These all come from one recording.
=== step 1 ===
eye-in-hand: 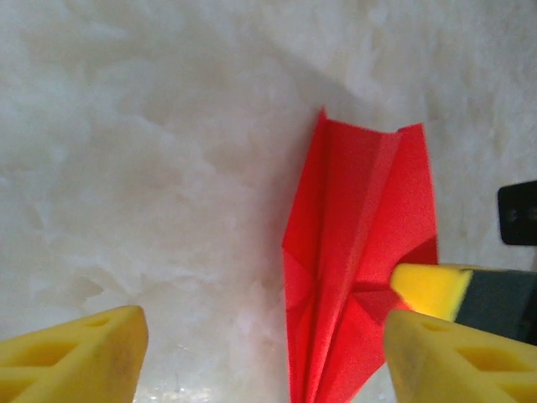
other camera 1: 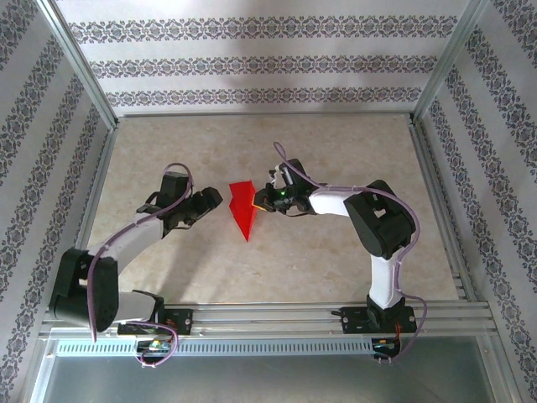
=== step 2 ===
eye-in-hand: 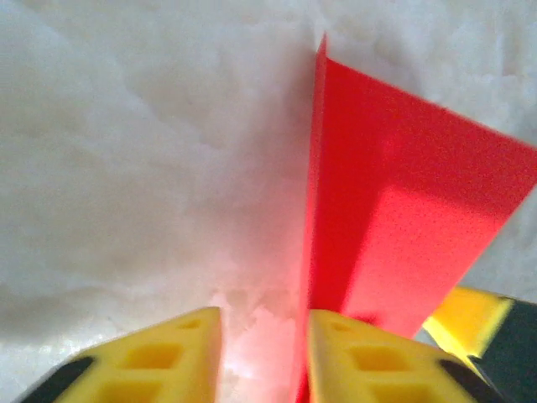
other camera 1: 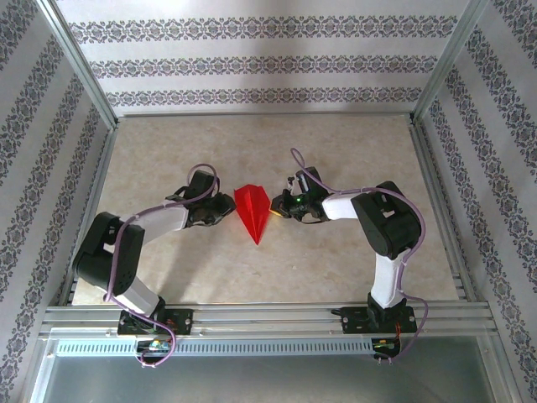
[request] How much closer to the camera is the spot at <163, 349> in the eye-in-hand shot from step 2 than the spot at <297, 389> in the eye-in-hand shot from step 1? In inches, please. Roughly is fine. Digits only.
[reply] 5
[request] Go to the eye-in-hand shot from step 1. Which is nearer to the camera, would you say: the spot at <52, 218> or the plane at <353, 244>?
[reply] spot at <52, 218>
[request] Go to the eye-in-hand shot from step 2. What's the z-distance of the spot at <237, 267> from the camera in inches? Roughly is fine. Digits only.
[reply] 5
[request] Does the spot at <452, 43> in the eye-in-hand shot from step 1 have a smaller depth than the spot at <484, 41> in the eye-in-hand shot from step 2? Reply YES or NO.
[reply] NO
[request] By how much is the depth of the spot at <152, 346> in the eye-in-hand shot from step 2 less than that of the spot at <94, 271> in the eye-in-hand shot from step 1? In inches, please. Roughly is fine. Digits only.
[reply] 3
